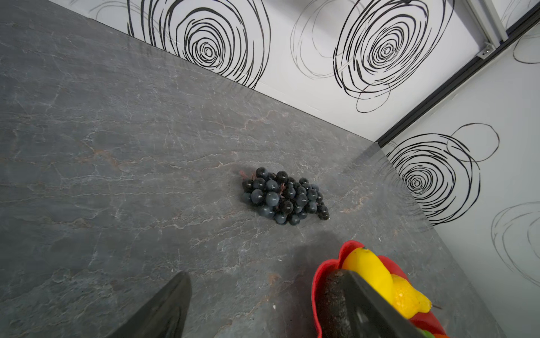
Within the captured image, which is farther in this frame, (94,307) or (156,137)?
(156,137)

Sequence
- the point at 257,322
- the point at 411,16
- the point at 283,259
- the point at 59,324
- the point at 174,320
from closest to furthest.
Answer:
the point at 174,320
the point at 59,324
the point at 257,322
the point at 283,259
the point at 411,16

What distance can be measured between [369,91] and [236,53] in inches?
18.22

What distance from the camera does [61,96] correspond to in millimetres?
242

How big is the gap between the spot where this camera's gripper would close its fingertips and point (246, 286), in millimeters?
154

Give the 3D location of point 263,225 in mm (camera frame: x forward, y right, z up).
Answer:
(286, -8, -77)

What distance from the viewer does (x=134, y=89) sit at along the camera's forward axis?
1.011 ft

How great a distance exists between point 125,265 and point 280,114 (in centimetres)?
43.6

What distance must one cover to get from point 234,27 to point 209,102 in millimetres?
203

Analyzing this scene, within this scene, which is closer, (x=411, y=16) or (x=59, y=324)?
(x=59, y=324)

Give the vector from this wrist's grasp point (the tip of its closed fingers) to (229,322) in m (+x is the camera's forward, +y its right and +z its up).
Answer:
(0.102, -0.040, -0.098)

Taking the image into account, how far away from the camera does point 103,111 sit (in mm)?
259

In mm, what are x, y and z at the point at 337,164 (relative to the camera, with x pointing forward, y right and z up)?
(518, 191, 16)

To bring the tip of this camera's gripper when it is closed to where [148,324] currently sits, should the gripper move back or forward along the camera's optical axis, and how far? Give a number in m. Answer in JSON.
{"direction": "back", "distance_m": 0.033}

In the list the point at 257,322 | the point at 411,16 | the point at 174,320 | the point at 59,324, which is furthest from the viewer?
the point at 411,16

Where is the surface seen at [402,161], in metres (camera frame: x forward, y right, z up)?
(0.772, 0.551, 0.034)

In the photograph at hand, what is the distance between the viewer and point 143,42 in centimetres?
39.1

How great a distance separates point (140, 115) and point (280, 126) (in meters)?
0.297

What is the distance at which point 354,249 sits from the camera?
28.5cm

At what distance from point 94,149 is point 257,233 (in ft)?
0.739

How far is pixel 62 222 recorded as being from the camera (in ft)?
0.576

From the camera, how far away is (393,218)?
1.649 ft

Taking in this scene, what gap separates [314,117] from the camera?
625 mm

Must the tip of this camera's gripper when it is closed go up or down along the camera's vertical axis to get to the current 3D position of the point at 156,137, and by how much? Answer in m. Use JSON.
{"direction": "up", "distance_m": 0.096}

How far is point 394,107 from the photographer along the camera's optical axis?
0.725m

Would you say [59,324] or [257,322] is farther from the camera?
[257,322]

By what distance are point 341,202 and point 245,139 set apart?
0.249m
